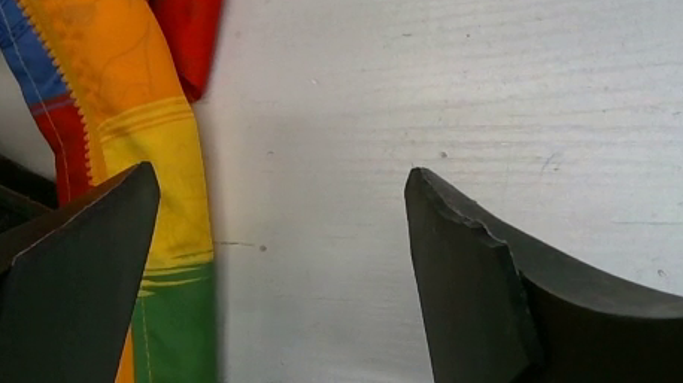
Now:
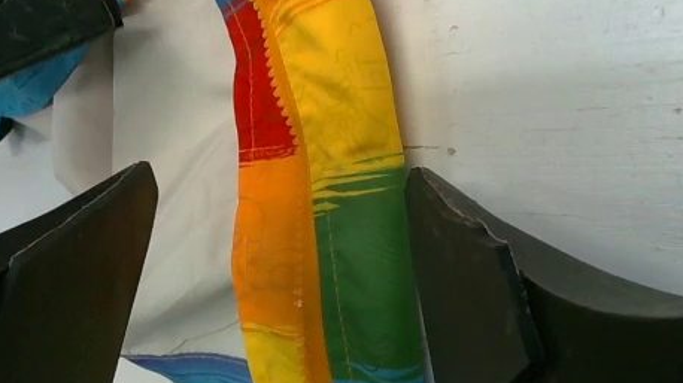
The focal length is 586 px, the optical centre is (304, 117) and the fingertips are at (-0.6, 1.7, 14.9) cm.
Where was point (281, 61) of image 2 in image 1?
[103, 165]
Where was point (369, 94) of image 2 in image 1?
[189, 203]
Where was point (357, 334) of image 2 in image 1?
out of view
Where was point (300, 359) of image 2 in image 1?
out of view
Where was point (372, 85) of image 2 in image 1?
[192, 196]
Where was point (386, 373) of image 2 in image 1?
out of view
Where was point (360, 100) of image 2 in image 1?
[181, 207]
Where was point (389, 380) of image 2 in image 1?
out of view
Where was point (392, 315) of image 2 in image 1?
out of view
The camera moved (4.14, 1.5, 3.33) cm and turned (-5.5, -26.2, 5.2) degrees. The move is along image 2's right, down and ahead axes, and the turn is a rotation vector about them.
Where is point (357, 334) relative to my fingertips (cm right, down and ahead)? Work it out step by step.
Same point in image 1: out of view, so can't triangulate
Depth ~ 16.6 cm
Right of the camera = (x - centre x) * depth / focal length = (357 - 304) * 16.6 / 586 = 1.5 cm
Down from the camera = (y - centre y) * depth / focal length = (334 - 117) * 16.6 / 586 = 6.1 cm
Offset = (right, down, depth) - fingertips = (1.5, 6.1, 16.6) - (-0.6, 1.7, 14.9) = (2.1, 4.4, 1.7) cm
Would closing now pinch that exact spot? no
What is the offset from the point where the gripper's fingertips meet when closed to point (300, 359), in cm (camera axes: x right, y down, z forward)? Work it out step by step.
Same point in image 1: out of view, so can't triangulate
Depth ~ 18.2 cm
Right of the camera = (x - centre x) * depth / focal length = (300 - 304) * 18.2 / 586 = -0.1 cm
Down from the camera = (y - centre y) * depth / focal length = (359 - 117) * 18.2 / 586 = 7.5 cm
Offset = (right, down, depth) - fingertips = (-0.1, 7.5, 18.2) - (-0.6, 1.7, 14.9) = (0.5, 5.8, 3.3) cm
Would closing now pinch that exact spot? no
